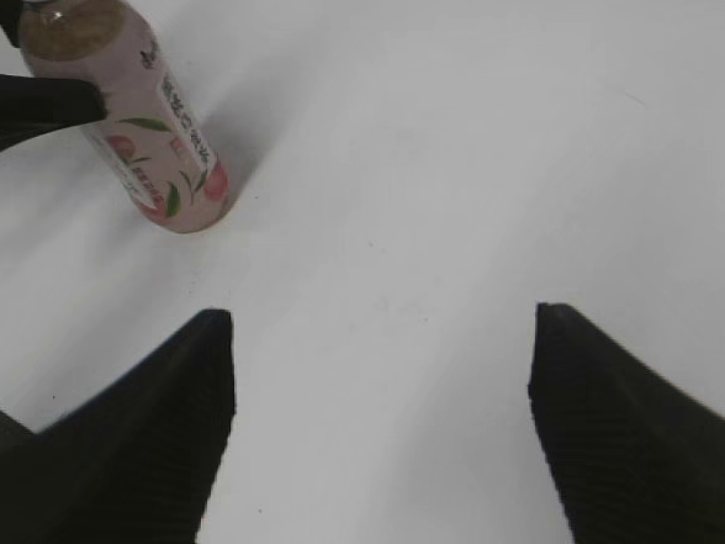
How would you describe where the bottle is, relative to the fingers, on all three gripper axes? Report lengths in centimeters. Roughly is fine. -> 14cm left; 4cm up; 20cm forward
